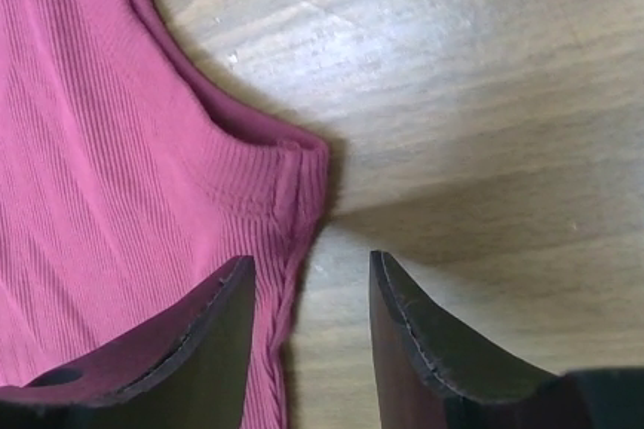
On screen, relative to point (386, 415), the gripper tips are higher.
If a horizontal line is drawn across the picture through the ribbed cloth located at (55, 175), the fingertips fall below it.
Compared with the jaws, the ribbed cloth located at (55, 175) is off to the left.
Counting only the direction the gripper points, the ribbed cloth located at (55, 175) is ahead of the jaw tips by 2 inches.
